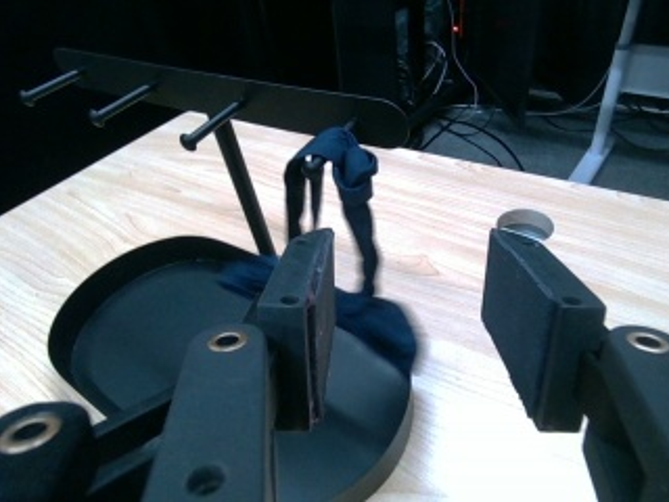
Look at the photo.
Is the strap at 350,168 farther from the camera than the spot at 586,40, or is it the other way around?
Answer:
The spot at 586,40.
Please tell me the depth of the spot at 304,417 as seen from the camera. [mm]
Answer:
Approx. 79 millimeters.
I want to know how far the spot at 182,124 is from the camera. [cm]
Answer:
Approx. 69.2 centimeters.
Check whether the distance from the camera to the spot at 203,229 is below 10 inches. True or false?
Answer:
False.
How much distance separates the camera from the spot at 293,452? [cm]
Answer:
Approx. 27.9 centimeters.
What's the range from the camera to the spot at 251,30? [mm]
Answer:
Approx. 1419 millimeters.
